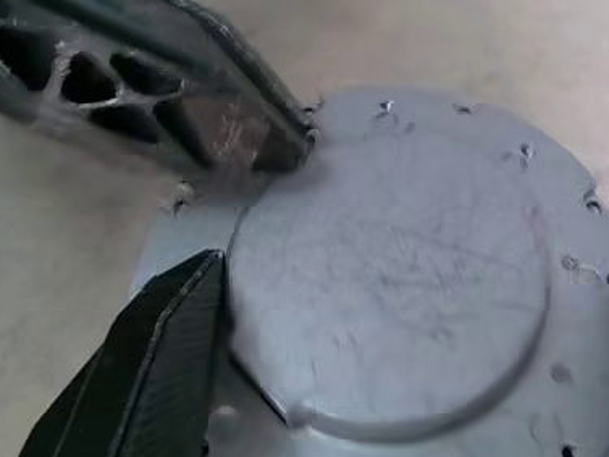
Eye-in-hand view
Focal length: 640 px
### From this vantage point, how far off is point (409, 173)?
A) 0.05 m
B) 0.11 m
B

### Point (493, 272) and point (222, 315): distance?
A) 0.20 m
B) 0.04 m
C) 0.44 m
D) 0.09 m
B

### How far into the scene is point (235, 339), counting from the camera?
A) 0.10 m
B) 0.04 m
C) 0.06 m
A

### Let me check the distance from point (260, 419) to point (382, 372). No need to be exact.
0.02 m

### Camera-to-point (260, 419) range?
A) 0.09 m
B) 0.05 m
A

### Camera-to-point (222, 315) range?
A) 0.10 m
B) 0.05 m
A

### Estimate the camera's range to point (493, 272).
A) 0.10 m
B) 0.20 m
A

### Let me know the depth of point (280, 427).
A) 0.09 m
B) 0.18 m
C) 0.05 m
D) 0.02 m
A

